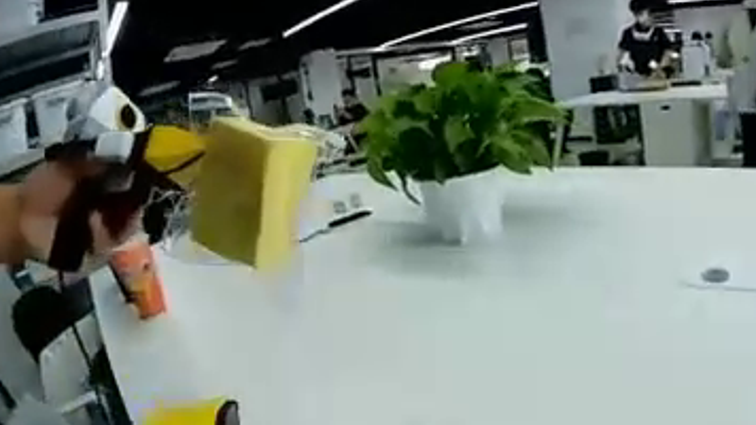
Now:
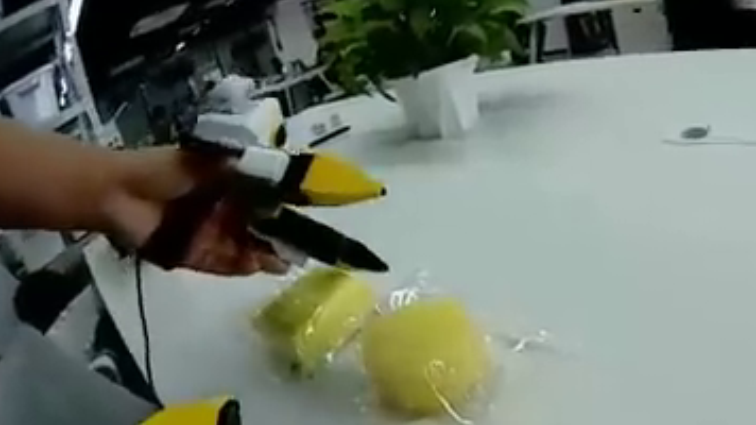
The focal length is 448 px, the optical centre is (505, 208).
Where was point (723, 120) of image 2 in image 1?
[744, 260]
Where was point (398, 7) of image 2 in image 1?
[433, 110]
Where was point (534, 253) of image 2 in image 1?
[545, 404]
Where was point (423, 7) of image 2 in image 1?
[458, 114]
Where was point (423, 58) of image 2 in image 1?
[452, 166]
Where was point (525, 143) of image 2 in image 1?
[546, 267]
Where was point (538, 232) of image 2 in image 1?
[551, 380]
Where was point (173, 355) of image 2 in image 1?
out of view
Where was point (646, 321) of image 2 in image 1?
out of view
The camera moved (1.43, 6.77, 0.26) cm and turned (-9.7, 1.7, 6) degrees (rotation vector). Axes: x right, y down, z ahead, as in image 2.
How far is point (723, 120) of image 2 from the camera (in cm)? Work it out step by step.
Same point in image 1: (744, 260)
Lens distortion: too large to triangulate
Estimated depth ≈ 57.1 cm
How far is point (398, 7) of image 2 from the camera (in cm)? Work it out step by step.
Same point in image 1: (433, 110)
Lens distortion: too large to triangulate
Estimated depth ≈ 67.0 cm
